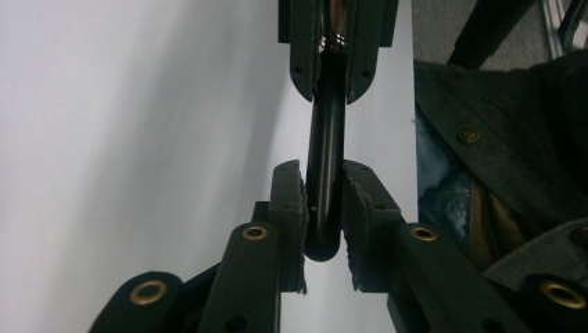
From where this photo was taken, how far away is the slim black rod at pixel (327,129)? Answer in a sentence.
The distance between the lens and the slim black rod at pixel (327,129) is 9.2 centimeters.
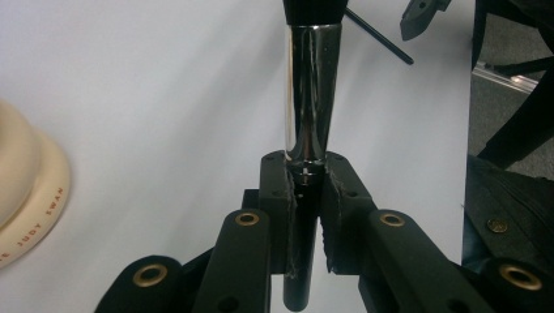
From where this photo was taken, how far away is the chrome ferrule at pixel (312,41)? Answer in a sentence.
The distance between the lens and the chrome ferrule at pixel (312,41) is 7.6 centimeters.
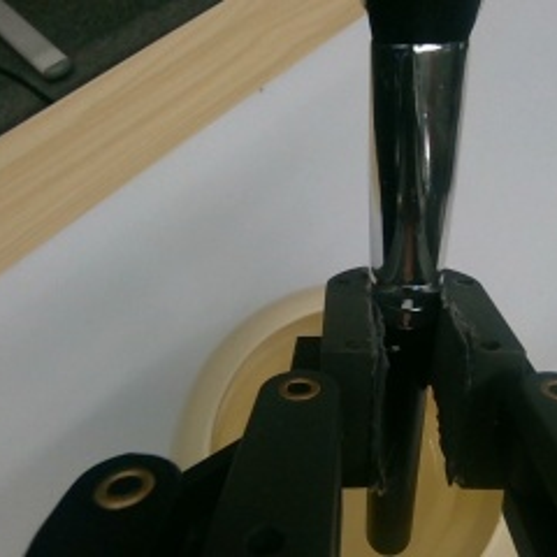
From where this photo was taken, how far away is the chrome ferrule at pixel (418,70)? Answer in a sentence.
The distance between the lens and the chrome ferrule at pixel (418,70) is 7.7 centimeters.
